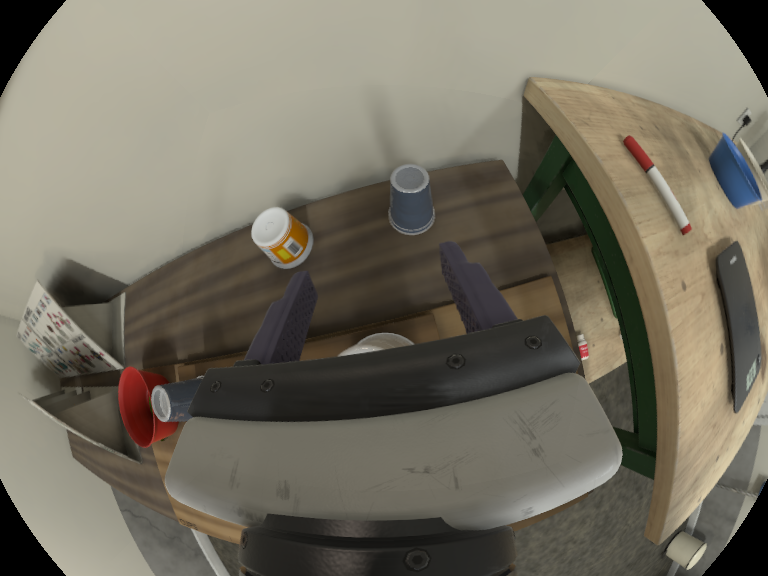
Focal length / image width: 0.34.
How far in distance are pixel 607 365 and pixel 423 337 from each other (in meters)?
0.91

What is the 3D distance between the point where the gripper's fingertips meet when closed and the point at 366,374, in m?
0.10

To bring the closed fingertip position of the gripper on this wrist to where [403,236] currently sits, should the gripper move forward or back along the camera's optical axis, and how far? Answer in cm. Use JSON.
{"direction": "forward", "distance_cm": 20.7}

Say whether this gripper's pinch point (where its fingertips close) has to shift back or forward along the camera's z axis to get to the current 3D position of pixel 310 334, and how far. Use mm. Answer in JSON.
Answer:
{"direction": "forward", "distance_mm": 188}

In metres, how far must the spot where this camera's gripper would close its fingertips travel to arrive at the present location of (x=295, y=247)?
0.23

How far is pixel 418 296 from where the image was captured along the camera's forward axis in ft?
1.10

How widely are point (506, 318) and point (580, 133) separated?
0.929 feet

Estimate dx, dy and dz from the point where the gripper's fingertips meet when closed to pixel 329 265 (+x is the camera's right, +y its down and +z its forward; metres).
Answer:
(-0.072, -0.022, 0.210)

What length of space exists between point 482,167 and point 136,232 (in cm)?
64.2

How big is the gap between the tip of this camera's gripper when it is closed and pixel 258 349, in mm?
81

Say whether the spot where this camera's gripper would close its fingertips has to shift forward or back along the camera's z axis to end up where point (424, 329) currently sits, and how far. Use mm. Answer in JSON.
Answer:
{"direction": "forward", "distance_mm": 142}

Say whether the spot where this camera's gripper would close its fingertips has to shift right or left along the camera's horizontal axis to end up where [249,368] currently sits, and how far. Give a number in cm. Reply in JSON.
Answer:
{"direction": "left", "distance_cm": 3.6}

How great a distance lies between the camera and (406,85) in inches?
9.65

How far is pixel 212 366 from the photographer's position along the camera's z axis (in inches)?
12.41

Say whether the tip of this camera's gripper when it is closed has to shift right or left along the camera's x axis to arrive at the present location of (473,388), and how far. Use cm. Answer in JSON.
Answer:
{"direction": "right", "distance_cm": 2.5}

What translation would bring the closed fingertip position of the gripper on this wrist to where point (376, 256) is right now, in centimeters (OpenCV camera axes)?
(-0.5, -3.3, 20.4)

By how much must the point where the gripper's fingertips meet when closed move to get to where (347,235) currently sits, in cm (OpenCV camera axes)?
(-4.8, -6.7, 21.8)

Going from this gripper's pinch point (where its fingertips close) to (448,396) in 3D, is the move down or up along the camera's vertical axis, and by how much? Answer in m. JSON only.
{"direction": "down", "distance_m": 0.033}

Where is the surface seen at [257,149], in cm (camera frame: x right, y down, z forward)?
(-17.1, -18.7, 28.5)

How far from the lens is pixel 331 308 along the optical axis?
34.6cm
